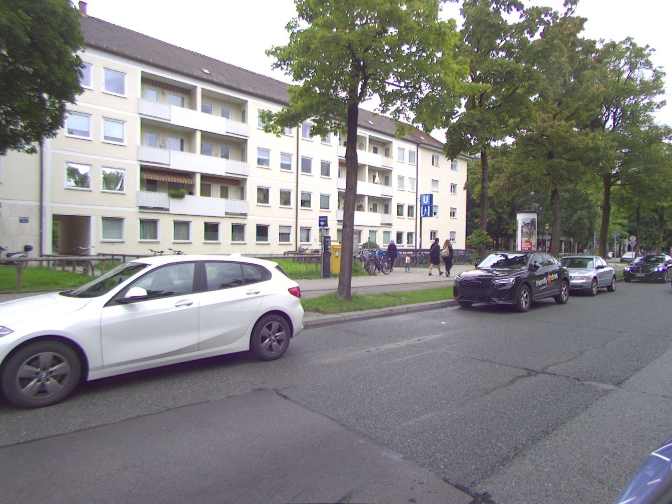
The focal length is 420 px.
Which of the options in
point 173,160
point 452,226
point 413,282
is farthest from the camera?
point 452,226

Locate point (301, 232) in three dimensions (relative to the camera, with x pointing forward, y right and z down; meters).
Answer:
(36.50, -3.00, -1.61)

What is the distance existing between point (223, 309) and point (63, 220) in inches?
1246

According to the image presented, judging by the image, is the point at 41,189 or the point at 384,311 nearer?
the point at 384,311

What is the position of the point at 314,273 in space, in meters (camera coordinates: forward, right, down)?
(16.87, -0.88, 0.83)

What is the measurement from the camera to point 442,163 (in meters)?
50.2

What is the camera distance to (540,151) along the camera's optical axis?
2002cm

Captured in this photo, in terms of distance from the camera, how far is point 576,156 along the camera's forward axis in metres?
19.9

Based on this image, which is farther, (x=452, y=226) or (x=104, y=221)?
(x=452, y=226)

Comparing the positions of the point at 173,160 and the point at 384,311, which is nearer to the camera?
the point at 384,311

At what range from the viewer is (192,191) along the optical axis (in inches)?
1161

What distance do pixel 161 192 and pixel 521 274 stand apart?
942 inches

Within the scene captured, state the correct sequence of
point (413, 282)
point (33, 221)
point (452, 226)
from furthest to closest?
point (452, 226) > point (33, 221) > point (413, 282)

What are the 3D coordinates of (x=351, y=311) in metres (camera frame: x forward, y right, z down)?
(9.60, 0.35, 1.30)

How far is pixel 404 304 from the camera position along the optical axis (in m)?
10.8

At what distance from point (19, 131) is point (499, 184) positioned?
63.7 ft

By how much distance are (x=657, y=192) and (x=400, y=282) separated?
1898 centimetres

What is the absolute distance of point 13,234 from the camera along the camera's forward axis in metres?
22.3

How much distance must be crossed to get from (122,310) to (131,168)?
24.8 metres

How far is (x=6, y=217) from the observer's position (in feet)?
72.3

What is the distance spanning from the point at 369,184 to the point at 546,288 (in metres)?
31.1

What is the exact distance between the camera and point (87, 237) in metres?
25.3

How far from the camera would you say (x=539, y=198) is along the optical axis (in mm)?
55597
